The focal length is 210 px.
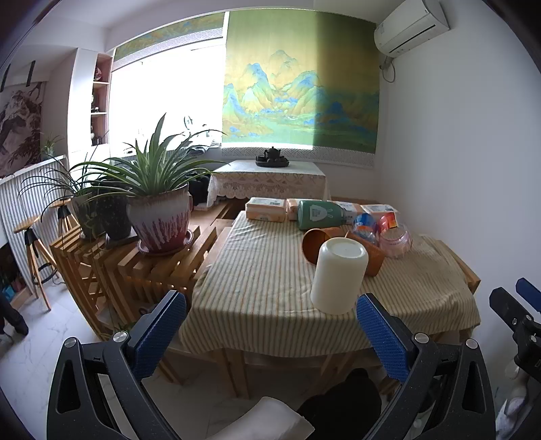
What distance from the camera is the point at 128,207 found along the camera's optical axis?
0.373 meters

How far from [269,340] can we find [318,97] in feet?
6.150

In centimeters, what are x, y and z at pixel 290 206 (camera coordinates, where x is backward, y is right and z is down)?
(-57.7, 5.2, -6.7)

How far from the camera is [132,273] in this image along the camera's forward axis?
0.399 meters

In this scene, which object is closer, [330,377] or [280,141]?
[330,377]

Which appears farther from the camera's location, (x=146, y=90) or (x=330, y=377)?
(x=146, y=90)

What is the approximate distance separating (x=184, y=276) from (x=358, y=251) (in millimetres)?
324

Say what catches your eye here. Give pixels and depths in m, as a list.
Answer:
- striped table (264,290): 0.329 m
- cream cup (338,275): 0.259 m

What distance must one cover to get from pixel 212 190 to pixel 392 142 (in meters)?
1.552

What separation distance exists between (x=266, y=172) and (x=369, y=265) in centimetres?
97.7

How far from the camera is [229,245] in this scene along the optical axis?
1.496ft

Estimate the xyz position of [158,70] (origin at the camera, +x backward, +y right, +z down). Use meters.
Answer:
(-1.820, -1.501, -2.104)

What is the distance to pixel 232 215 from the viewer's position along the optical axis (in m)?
1.505

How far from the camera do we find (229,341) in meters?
0.303

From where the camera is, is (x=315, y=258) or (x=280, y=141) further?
(x=280, y=141)

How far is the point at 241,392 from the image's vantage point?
0.658 m

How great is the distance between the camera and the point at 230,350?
0.498m

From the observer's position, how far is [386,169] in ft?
5.453
